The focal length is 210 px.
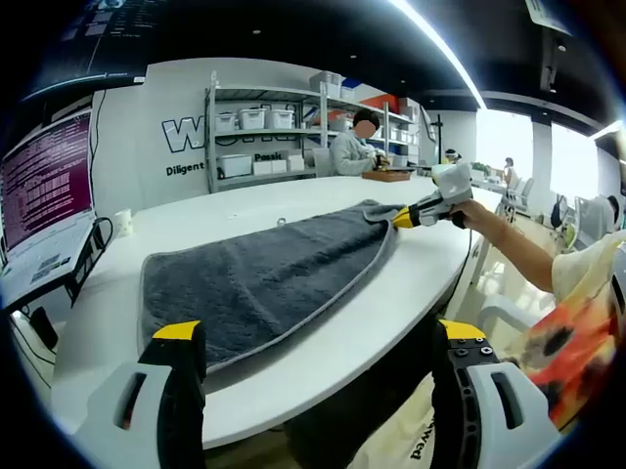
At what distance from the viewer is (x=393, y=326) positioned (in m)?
0.21

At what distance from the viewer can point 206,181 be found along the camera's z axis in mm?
2392

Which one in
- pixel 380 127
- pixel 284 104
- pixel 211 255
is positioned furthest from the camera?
pixel 380 127

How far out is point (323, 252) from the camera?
37.5cm

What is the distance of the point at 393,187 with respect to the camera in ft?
3.74

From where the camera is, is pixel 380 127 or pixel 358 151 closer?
pixel 358 151

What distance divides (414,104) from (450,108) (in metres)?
1.14

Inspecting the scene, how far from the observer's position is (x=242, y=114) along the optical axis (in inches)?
75.35

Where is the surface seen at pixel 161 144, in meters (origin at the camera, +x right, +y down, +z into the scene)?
(-1.916, -1.116, 1.850)

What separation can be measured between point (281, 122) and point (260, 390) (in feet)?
8.43

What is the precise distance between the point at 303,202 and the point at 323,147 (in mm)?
2167

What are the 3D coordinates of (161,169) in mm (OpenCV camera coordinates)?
(-1928, -806, 1956)

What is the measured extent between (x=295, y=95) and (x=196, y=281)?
9.494 ft

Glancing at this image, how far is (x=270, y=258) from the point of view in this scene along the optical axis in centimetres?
36.1

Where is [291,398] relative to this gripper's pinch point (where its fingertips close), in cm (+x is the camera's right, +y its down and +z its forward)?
(-1.9, 9.1, 1.3)

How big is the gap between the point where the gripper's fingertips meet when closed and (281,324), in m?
0.11

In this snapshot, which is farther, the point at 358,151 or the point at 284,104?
the point at 284,104

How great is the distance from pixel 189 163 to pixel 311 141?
1.94 meters

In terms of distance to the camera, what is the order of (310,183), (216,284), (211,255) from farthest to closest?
(310,183) > (211,255) > (216,284)

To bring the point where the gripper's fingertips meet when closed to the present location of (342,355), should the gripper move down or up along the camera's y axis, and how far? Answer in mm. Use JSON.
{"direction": "down", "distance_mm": 72}

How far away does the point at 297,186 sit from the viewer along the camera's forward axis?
1143mm

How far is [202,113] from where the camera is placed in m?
2.07

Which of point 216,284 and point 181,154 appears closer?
point 216,284

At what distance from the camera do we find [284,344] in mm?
197

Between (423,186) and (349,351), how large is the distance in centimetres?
131.6

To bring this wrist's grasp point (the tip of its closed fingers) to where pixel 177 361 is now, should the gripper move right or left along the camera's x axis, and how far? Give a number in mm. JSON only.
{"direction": "left", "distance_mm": 56}

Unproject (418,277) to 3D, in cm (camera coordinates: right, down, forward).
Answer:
(16.5, 7.0, 30.6)
